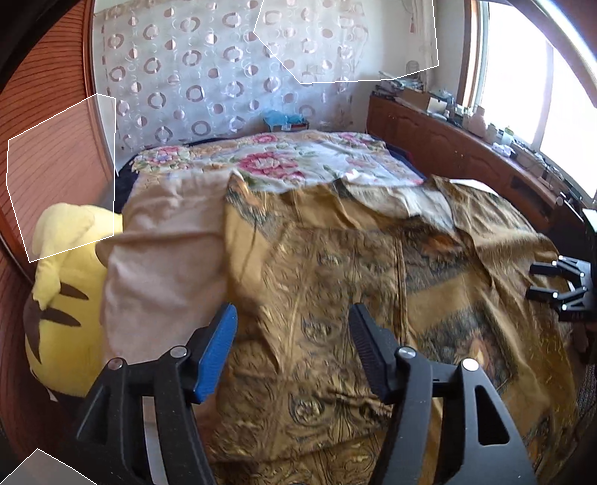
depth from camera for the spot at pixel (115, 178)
around 0.797 m
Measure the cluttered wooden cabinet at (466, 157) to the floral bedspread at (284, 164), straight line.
around 1.137 m
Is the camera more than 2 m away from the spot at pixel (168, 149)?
no
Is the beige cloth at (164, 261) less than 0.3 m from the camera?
yes
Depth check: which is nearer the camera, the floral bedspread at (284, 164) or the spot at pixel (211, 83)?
the floral bedspread at (284, 164)
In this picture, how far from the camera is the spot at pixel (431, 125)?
around 1.208 m
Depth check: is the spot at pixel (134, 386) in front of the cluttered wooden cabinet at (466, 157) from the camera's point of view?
yes
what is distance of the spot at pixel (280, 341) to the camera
around 0.138 m
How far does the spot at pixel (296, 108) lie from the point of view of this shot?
around 1.621 m
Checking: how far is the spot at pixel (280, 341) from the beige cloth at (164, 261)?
around 0.110 m
